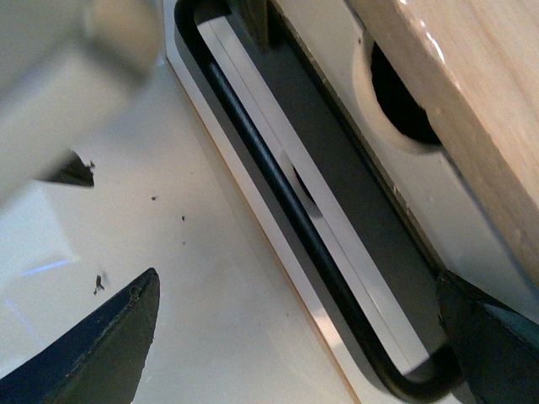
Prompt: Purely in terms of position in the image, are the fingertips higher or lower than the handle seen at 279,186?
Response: The fingertips are lower in the image.

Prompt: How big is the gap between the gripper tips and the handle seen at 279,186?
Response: The handle seen at 279,186 is 0.030 metres away.

